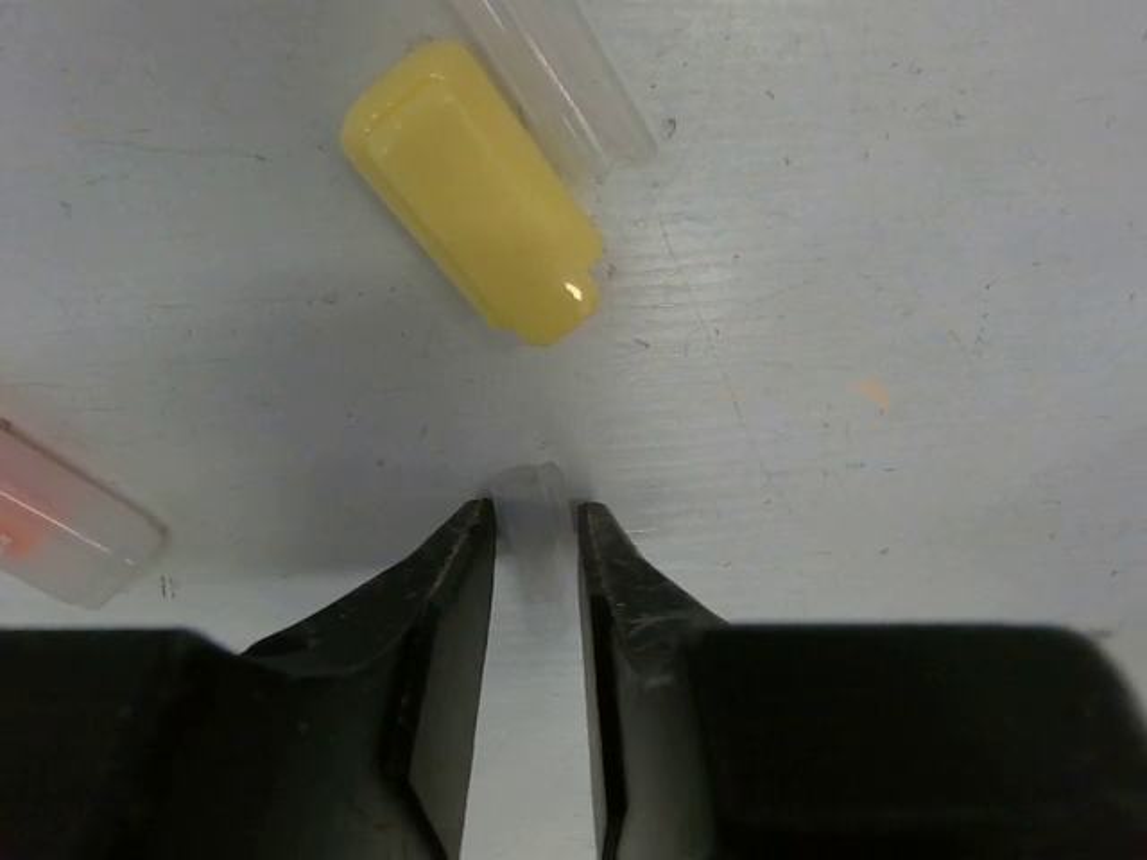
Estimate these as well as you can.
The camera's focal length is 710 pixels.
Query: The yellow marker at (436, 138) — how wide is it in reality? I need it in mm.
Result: About 23 mm, judging by the image.
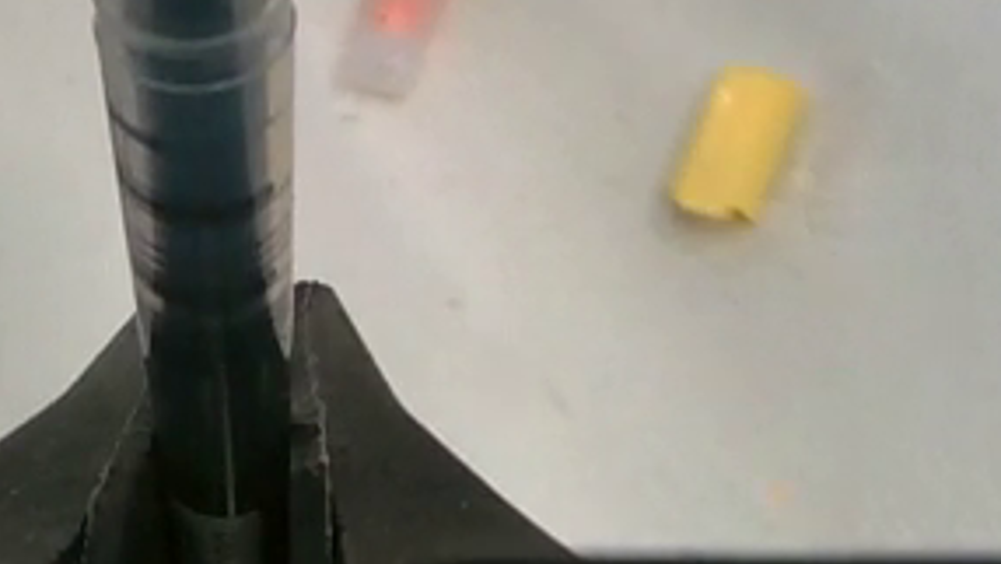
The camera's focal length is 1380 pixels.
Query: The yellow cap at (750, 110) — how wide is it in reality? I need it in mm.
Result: About 23 mm, judging by the image.
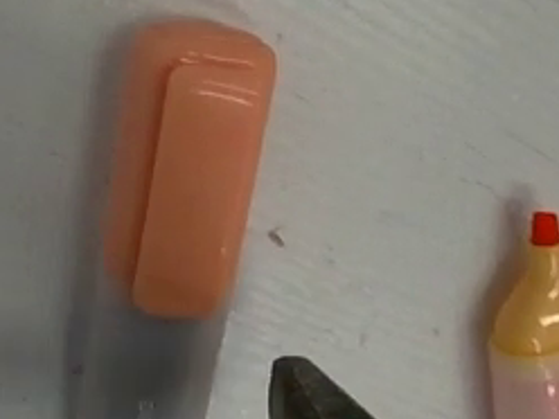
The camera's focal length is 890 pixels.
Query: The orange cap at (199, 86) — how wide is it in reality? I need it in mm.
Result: About 22 mm, judging by the image.
